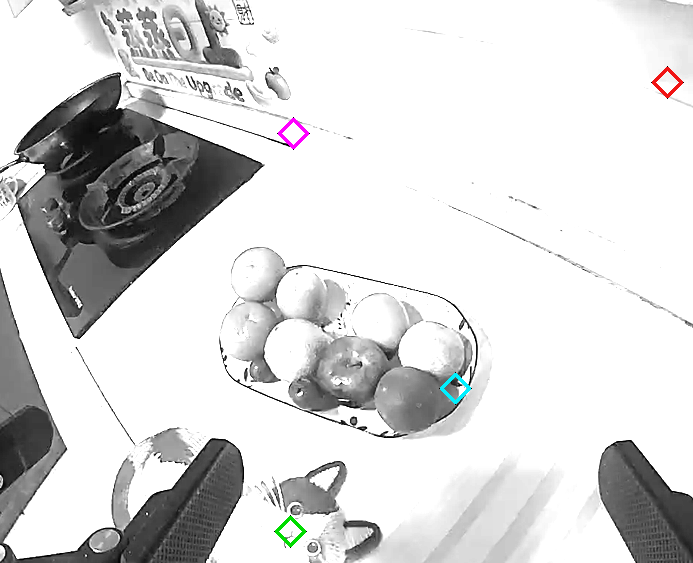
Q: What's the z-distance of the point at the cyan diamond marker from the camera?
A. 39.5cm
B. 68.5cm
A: A
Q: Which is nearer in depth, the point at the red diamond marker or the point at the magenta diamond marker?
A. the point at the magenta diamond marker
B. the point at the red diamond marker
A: B
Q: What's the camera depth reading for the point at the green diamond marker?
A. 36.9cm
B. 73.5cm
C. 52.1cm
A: A
